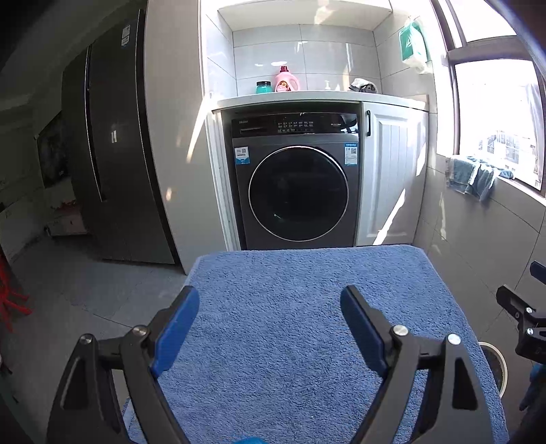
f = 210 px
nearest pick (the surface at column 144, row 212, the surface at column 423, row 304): the surface at column 423, row 304
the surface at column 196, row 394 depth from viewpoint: 21.5 cm
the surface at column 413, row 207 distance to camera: 98.2 cm
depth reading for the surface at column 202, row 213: 100.4 cm
